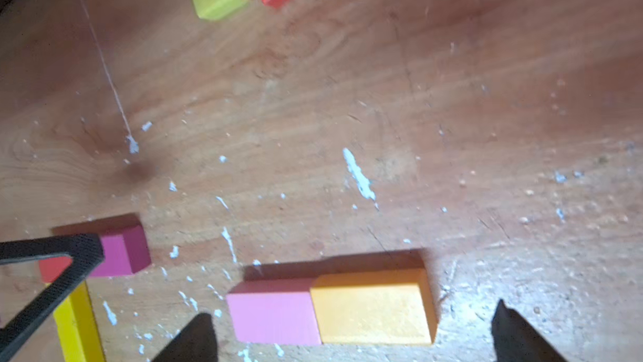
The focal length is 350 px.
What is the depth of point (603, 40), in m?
0.139
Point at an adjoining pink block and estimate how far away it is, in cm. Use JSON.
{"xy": [273, 304], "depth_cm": 20.0}
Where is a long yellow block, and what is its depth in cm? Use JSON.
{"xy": [73, 315], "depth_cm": 29.2}
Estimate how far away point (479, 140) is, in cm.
16.2
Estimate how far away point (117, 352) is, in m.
0.298
